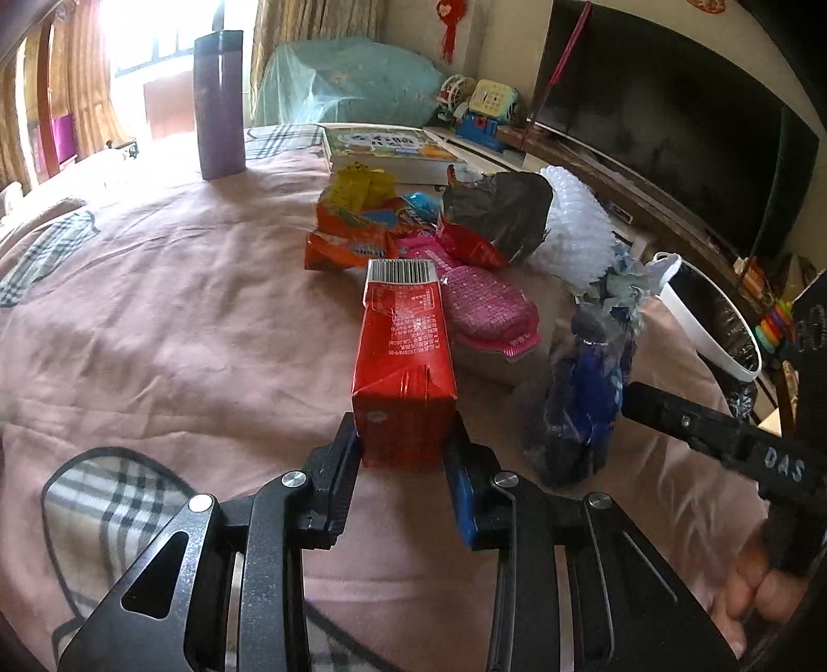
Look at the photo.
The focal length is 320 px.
(1) Seen from the camera, does the purple flask have to move closer or farther to get over to the red drink carton at column 403, row 352? Format: JSON
Solution: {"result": "closer"}
(2) Left or right: which way does the purple flask travel to reach the picture book in this shot? Format: JSON
Solution: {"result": "right"}
(3) So the gripper opens to 2 cm. Is the red drink carton at column 403, row 352 too wide for it? Format: JSON
Solution: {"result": true}
(4) What should the robot do to move the picture book at column 387, row 148 to where the red drink carton at column 403, row 352 is? Give the distances along the camera's left/right, up/down and forward/back. [cm] Use signs: + is left and down and forward. Format: JSON
Solution: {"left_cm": -1.4, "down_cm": 23.2, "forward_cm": -22.0}
(5) Compared with the pink packet, is the purple flask on the right or the left in the picture? Format: JSON
Solution: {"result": "left"}
(6) Would carrying the pink packet to the picture book move it farther from the camera or closer to the camera? Format: JSON
Solution: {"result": "farther"}
